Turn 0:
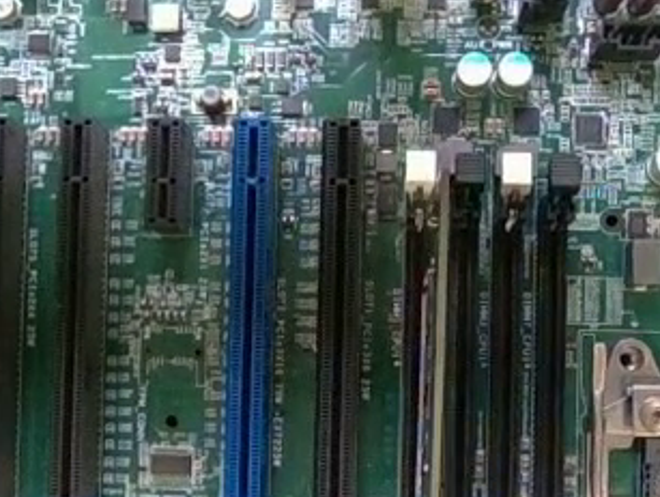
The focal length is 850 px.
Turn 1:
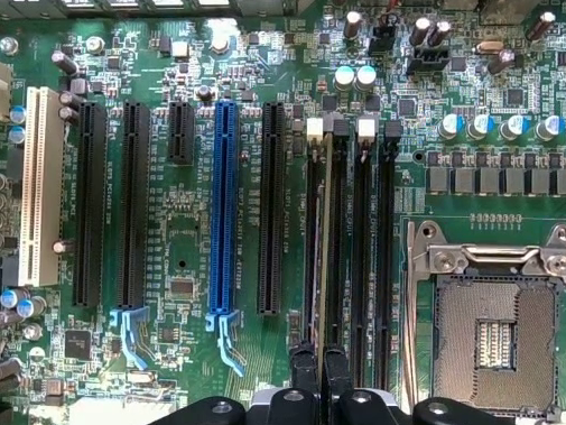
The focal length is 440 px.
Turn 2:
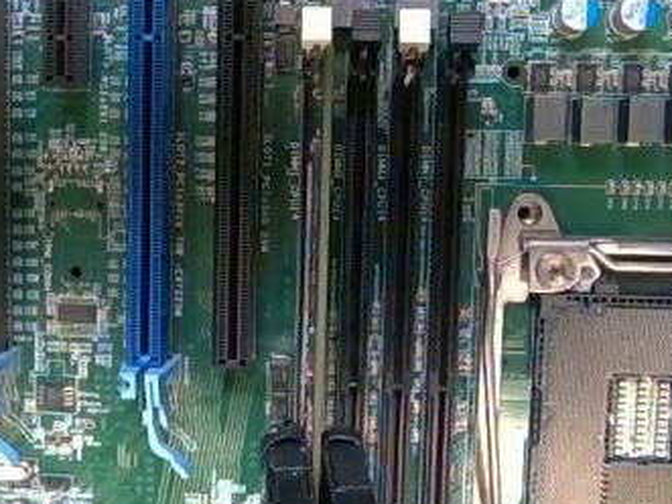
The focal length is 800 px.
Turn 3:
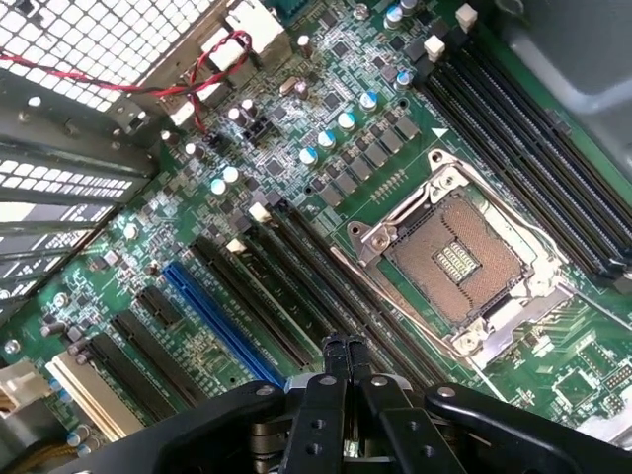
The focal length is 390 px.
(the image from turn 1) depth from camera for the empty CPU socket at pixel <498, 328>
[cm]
Roughly 18.1 centimetres from the viewpoint.
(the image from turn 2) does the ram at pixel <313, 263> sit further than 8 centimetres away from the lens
Yes.
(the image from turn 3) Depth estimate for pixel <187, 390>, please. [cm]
It's about 21.2 centimetres away.
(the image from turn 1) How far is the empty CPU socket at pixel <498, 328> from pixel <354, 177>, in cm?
Roughly 8.7 centimetres.
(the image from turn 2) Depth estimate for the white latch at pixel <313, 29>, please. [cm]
I'd estimate 16.7 centimetres.
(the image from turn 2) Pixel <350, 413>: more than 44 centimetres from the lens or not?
No.
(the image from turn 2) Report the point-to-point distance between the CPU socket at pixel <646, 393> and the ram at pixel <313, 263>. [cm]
That's roughly 8.2 centimetres.
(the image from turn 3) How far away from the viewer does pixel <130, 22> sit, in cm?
Its depth is about 14.3 centimetres.
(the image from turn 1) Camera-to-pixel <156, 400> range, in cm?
18.9 centimetres from the camera.
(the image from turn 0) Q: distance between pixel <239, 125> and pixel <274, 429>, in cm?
I'd say 7.0 centimetres.
